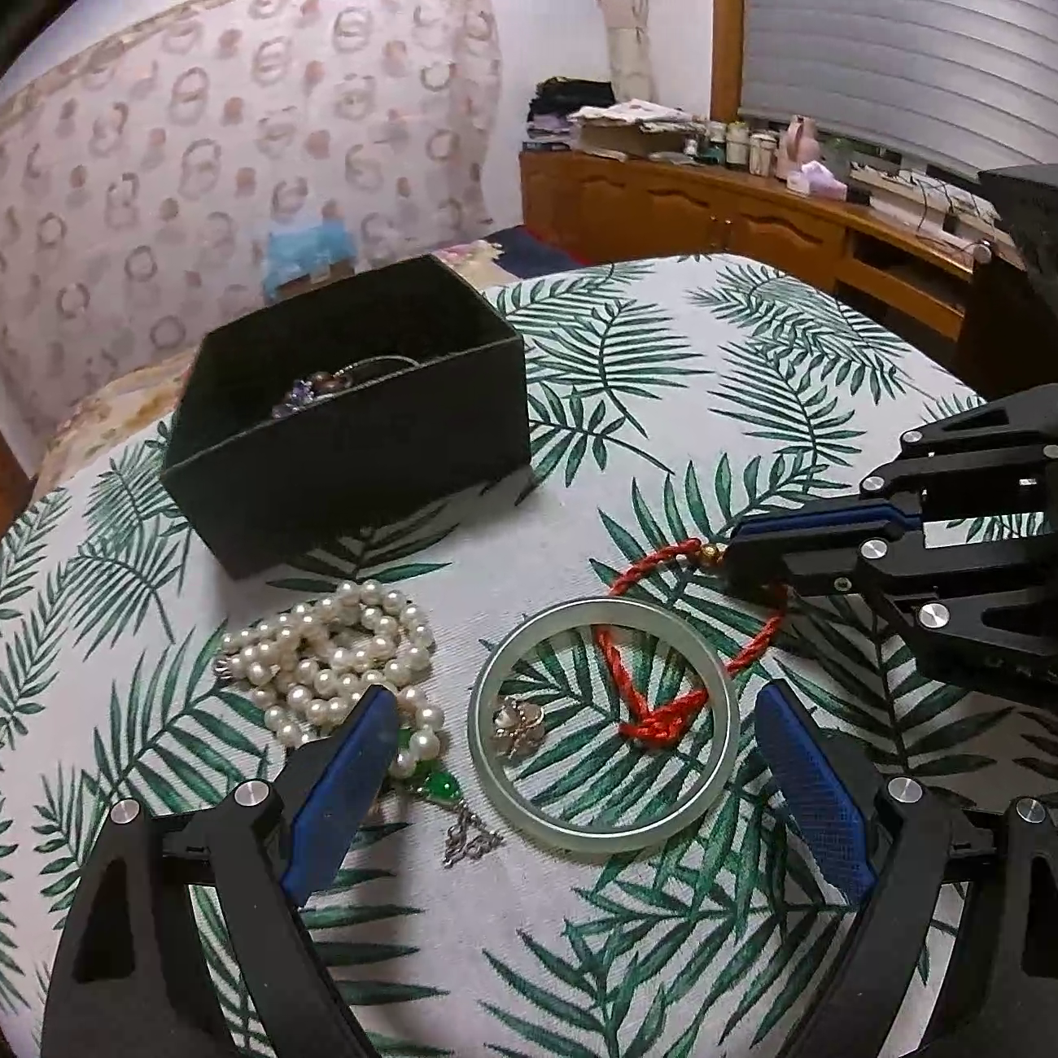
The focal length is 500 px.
In the image, should the green pendant move up or down to reach the black box at (x=351, y=456)?
Answer:
up
Horizontally in the photo, is the path from the black box at (x=351, y=456) to the small gold brooch to the right or to the left?
Answer:
right
The wooden cabinet at (x=742, y=212): which way does the black box at (x=351, y=456) have to move to get there, right or left?
Answer:
right
In the photo, does the wooden cabinet at (x=742, y=212) lie right or left of the green pendant?
Answer:
right
